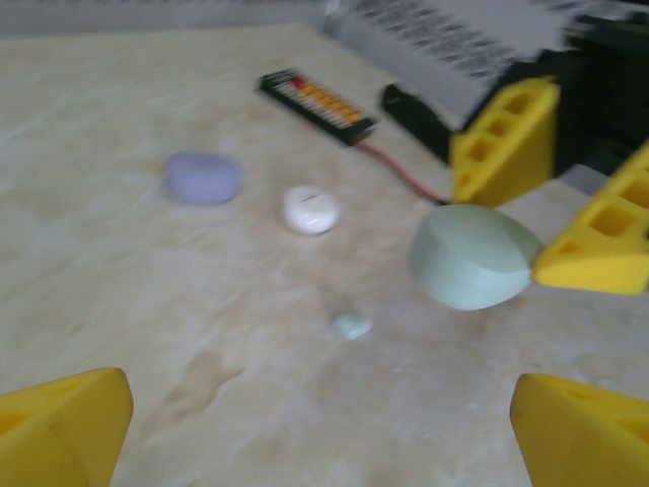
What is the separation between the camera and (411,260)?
0.16m

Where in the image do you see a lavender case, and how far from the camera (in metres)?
(204, 178), 0.311 metres

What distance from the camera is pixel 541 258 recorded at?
0.467 feet

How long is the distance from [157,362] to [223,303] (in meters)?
0.06

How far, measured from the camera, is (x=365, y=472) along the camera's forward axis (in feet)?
0.72

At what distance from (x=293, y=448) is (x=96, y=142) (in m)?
0.29

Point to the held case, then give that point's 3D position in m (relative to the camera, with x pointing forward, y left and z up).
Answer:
(472,259), at (0.135, -0.053, -0.004)

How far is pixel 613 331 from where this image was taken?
1.224 ft

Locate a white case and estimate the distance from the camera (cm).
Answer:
(311, 210), 33.2 cm

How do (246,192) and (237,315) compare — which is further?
(246,192)

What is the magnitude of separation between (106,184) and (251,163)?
0.430 ft

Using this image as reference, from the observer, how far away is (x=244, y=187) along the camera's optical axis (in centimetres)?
35.9

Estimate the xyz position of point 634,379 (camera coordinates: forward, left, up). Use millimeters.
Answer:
(334, -268, -113)

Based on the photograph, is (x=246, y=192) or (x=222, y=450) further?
(x=246, y=192)

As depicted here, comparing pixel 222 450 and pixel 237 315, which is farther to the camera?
pixel 237 315

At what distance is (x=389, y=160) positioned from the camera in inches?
17.67

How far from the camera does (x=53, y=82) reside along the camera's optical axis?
38.1 centimetres

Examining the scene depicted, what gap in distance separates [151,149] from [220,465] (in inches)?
10.65

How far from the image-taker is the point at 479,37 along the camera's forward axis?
0.66 metres

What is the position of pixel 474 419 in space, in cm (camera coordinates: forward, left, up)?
(26.2, -10.3, -11.4)
